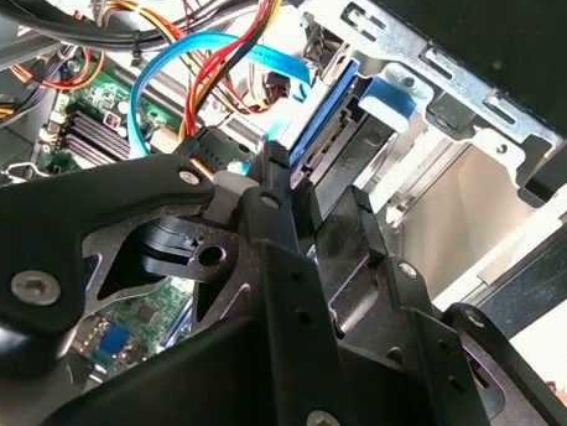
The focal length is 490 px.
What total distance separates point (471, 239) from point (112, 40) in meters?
0.214

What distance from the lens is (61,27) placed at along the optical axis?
24.5 cm

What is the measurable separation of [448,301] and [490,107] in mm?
72

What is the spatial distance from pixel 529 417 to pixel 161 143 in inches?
11.50

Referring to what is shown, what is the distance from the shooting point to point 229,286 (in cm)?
10.0

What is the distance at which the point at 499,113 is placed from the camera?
14.1 cm

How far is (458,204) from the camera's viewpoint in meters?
0.276

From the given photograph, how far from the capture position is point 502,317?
0.551ft

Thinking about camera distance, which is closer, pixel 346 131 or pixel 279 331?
pixel 279 331

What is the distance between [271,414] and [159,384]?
16mm

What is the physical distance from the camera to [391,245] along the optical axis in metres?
0.330

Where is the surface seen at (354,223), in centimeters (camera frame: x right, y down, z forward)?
(2.0, 0.3, 13.7)

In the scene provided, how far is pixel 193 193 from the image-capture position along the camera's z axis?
10.4 centimetres

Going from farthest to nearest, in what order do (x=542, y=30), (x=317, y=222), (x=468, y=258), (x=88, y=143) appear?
(x=88, y=143)
(x=468, y=258)
(x=317, y=222)
(x=542, y=30)

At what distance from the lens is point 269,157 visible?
145mm

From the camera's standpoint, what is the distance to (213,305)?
10.5cm

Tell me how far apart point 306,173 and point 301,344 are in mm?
108

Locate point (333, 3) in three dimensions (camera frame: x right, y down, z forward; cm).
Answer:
(1.4, -5.7, 13.6)

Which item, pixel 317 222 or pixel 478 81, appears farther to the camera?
pixel 317 222

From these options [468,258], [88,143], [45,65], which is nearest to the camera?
[468,258]

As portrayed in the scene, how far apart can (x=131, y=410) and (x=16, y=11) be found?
0.225m

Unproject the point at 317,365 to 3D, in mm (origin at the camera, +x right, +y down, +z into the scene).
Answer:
(5, 23, 73)

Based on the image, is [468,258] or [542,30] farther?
[468,258]
